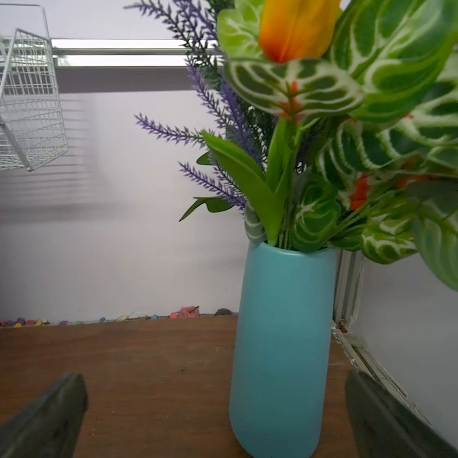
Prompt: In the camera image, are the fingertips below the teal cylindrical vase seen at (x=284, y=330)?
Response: yes

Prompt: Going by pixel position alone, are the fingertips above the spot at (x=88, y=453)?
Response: yes

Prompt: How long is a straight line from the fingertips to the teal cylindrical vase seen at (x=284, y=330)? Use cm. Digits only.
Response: 16.0

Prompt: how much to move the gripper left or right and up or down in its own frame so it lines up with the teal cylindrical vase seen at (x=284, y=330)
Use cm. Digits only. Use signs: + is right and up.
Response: (6.3, -8.8)

